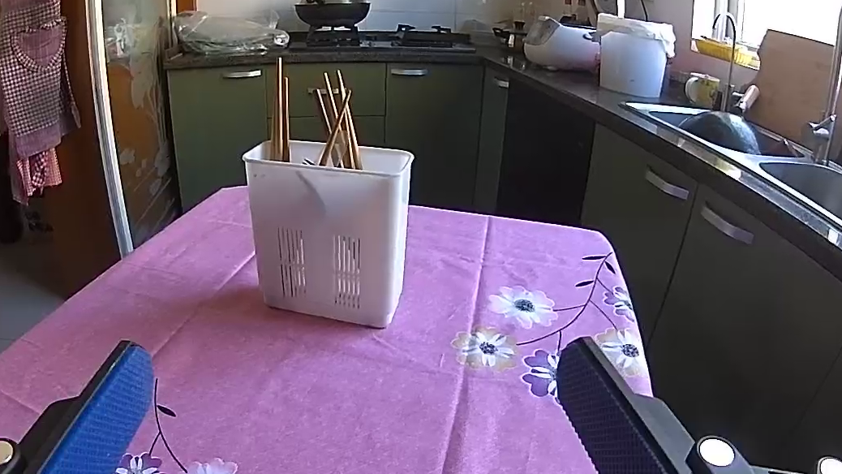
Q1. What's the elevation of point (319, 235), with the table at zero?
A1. about 9.4 cm

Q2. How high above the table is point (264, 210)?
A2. about 11.1 cm

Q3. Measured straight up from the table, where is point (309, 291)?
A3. about 3.1 cm

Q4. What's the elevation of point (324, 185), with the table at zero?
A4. about 14.3 cm

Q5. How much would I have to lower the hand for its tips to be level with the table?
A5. about 20.8 cm

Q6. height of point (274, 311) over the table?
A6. about 0.0 cm

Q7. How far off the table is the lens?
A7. about 29.5 cm

